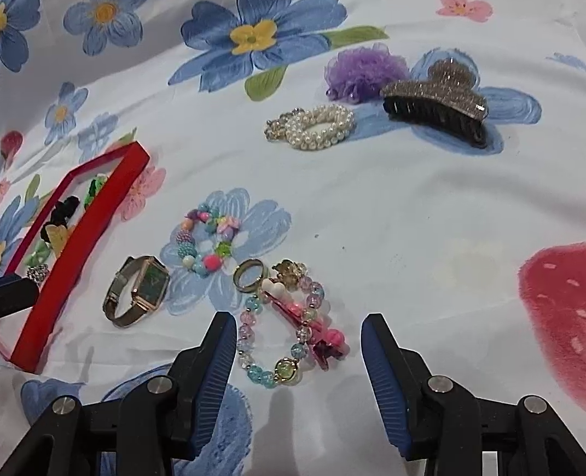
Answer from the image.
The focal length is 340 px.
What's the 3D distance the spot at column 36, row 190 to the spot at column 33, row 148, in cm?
Best guess: 15.4 cm.
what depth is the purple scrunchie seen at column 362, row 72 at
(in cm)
26.9 cm.
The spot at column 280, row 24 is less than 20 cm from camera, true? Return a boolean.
false
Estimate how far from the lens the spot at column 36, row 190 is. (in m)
That's 0.502 m.
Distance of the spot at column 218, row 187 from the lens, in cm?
It's about 28.0 cm away.
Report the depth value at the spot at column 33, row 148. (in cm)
It's about 56.6 cm away.
